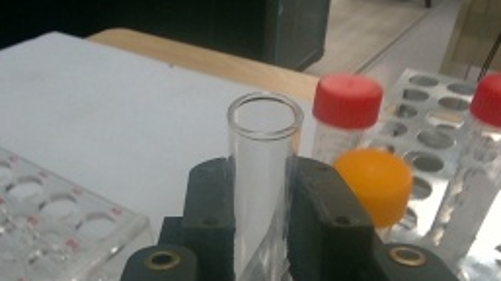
**Question:** Sliding the red cap located at x=349, y=92 straight sideways out of the frame, which way is the longer trip, left or right?
**Answer:** left

**Question:** Say the orange-capped tube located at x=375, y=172 is blown leftward. Does it drift toward the edge or the middle of the image?
**Answer:** the middle

**Question:** Would the red cap located at x=349, y=92 sit on the right once the photo is rotated through 180 degrees?
**Answer:** no

